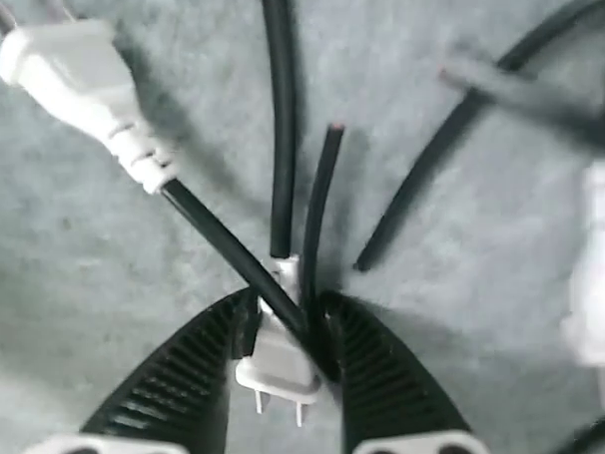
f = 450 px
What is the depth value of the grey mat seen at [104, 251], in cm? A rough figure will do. ~14 centimetres
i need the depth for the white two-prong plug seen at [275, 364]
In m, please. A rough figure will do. ~0.12 metres
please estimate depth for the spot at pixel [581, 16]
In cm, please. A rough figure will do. ~7 centimetres
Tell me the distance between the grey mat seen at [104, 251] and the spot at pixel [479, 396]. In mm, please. ~114 millimetres
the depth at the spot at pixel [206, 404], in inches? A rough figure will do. ~3 inches
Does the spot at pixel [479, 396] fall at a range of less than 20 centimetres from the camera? yes
